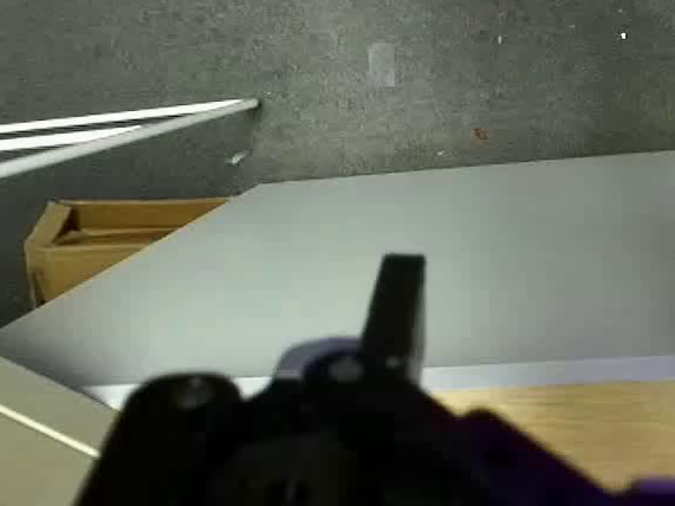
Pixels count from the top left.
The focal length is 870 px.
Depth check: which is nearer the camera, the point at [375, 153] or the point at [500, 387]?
The point at [500, 387]
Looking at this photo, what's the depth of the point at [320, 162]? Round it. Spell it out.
One hundred thirty centimetres
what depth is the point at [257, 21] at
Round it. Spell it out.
One hundred twenty-eight centimetres
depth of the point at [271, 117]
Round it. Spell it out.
One hundred thirty centimetres
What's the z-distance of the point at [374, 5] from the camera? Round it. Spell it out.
One hundred twenty-two centimetres
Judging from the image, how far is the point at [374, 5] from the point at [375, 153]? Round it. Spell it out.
Twenty-one centimetres
